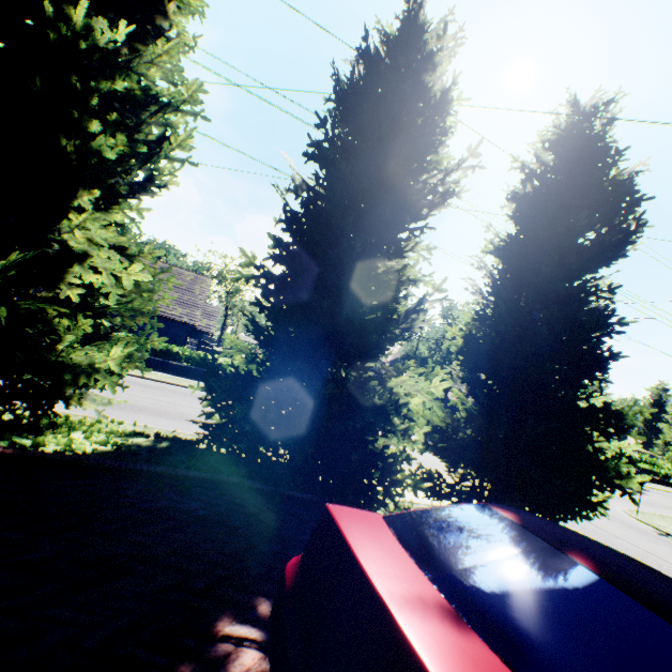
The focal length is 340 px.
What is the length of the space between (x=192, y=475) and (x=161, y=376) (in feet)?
55.7

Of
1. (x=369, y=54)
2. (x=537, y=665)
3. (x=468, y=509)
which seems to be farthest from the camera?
(x=369, y=54)

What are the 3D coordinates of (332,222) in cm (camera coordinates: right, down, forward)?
(-7, -221, 663)

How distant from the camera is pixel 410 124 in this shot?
6740mm

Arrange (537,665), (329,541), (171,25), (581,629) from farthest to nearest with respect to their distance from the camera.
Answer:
(171,25) → (329,541) → (581,629) → (537,665)

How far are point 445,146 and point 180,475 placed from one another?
7.39m

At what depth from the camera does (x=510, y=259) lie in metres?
9.40

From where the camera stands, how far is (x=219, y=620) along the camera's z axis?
2.52 m

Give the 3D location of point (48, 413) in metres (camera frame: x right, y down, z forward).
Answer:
(-4.80, 1.29, 5.70)

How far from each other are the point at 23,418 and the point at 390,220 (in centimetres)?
673

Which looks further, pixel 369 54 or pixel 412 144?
pixel 369 54

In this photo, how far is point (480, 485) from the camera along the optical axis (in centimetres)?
925

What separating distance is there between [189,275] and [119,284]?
2514 centimetres

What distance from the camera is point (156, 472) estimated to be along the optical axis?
14.5ft

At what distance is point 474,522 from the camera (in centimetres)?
219

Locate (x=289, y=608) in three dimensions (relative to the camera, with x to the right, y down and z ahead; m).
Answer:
(-0.26, 1.53, 1.92)

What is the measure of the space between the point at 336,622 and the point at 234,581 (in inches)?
73.7

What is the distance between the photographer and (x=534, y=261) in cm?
884

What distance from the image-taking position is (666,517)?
64.6ft

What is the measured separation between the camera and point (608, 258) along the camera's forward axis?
870cm

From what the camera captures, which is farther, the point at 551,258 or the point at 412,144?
the point at 551,258

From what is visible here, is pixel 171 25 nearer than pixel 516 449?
Yes

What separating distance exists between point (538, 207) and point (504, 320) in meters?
3.32
